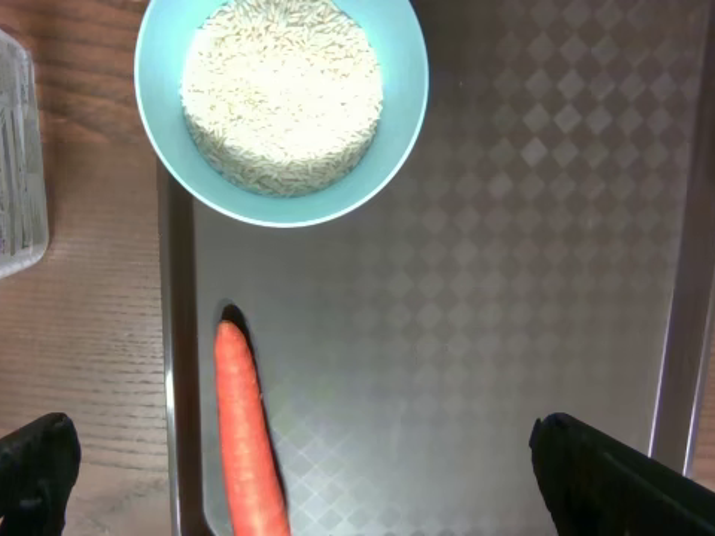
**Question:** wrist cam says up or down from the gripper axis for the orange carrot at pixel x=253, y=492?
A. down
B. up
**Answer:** A. down

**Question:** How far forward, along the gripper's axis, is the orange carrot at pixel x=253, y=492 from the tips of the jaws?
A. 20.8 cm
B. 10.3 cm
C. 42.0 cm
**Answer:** B. 10.3 cm

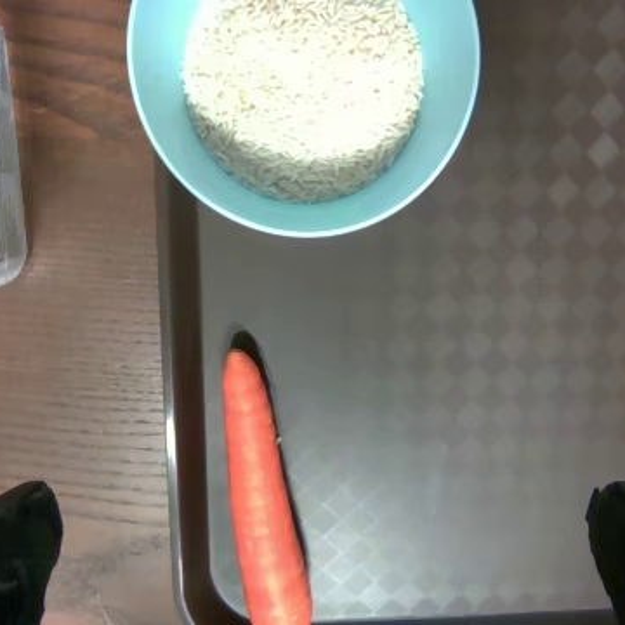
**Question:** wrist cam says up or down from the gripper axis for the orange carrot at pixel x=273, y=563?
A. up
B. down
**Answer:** B. down

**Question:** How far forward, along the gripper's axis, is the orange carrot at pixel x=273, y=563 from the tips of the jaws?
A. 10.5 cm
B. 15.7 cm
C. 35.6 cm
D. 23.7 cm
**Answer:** A. 10.5 cm

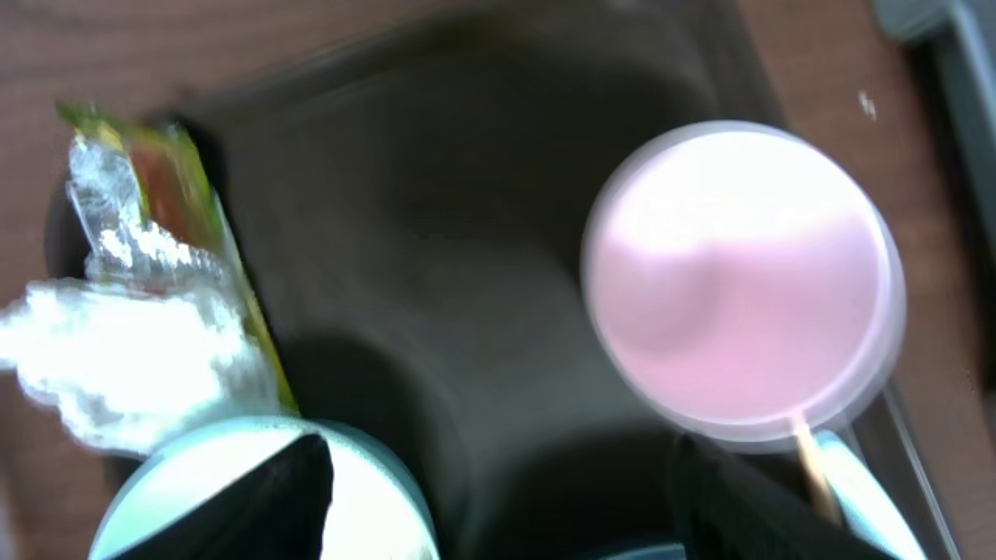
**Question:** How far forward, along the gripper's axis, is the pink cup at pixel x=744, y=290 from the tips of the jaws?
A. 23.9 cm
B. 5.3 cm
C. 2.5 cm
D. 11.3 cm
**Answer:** B. 5.3 cm

